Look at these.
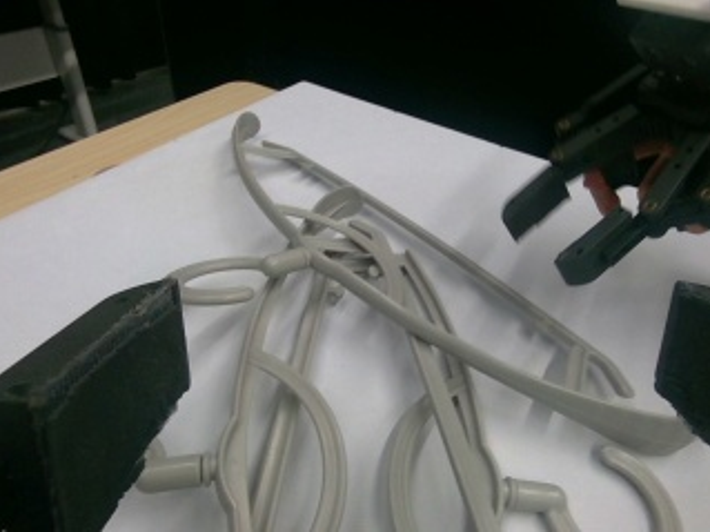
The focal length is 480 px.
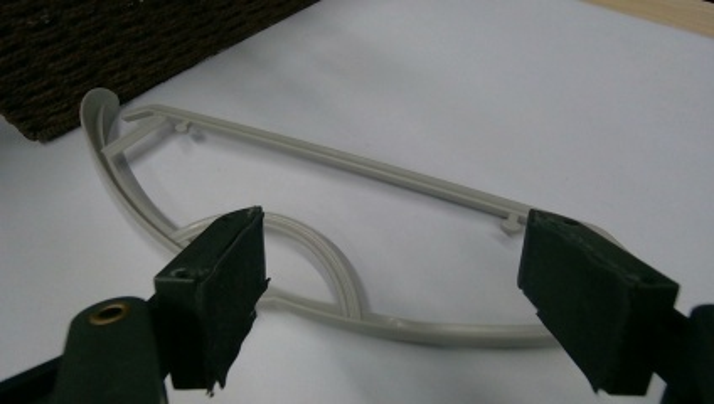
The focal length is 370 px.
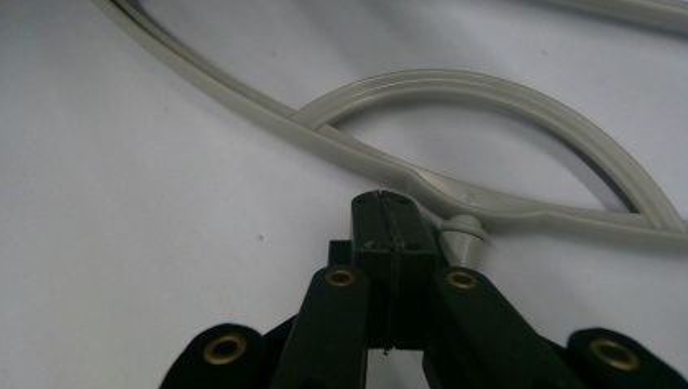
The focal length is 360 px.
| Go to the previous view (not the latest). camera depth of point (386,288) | 0.19 meters. |
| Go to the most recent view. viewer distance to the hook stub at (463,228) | 0.09 meters. |
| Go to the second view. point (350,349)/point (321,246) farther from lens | Point (321,246). |
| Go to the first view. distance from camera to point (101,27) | 2.09 meters. |
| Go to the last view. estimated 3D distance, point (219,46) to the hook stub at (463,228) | 0.12 meters. |
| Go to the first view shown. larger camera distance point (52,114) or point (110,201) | Point (52,114). |
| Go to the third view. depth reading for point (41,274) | 0.11 meters. |
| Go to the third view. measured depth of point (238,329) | 0.06 meters. |
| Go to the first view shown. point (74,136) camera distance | 1.83 meters. |
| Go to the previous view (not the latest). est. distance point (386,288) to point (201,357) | 0.13 meters. |
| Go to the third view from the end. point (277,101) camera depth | 0.54 meters. |
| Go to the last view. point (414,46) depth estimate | 0.14 meters. |
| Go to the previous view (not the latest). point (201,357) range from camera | 0.07 meters. |
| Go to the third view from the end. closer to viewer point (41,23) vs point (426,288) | Point (426,288). |
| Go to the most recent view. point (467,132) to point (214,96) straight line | 0.09 meters. |
